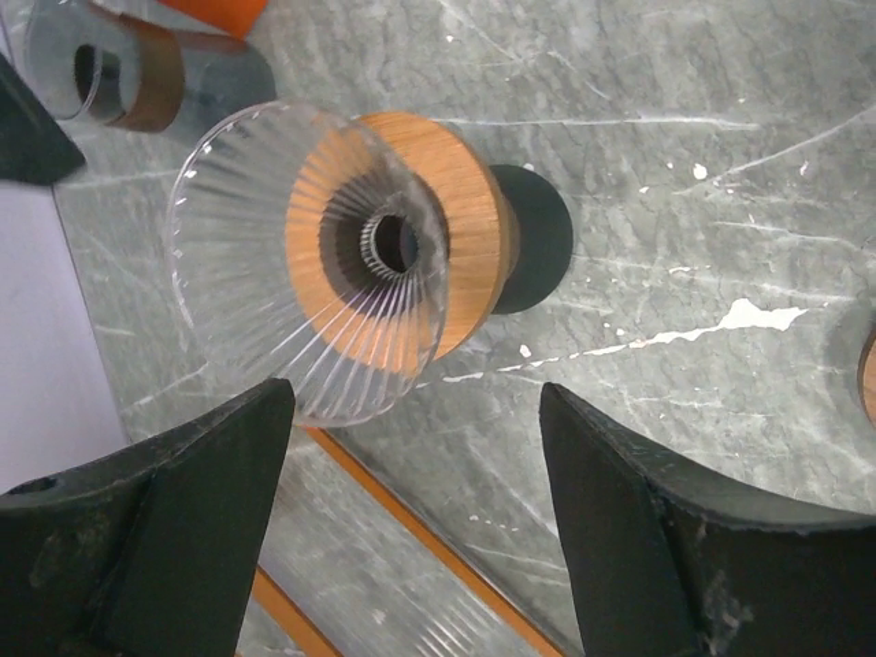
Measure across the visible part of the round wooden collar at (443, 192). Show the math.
Actual span ≈ 7.8 cm
Endpoints: (419, 117), (484, 319)
Span in pixels = √((484 − 419)² + (319 − 117)²) = 212 px
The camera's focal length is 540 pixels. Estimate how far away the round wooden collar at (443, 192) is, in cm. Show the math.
Depth = focal length × actual span ÷ span in pixels = 540 × 7.8 ÷ 212 = 19.9 cm
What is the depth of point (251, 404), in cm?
12.3
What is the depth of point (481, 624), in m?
0.392
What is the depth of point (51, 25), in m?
0.324
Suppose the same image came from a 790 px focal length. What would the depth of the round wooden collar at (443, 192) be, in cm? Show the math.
Depth = focal length × actual span ÷ span in pixels = 790 × 7.8 ÷ 212 = 29.1 cm
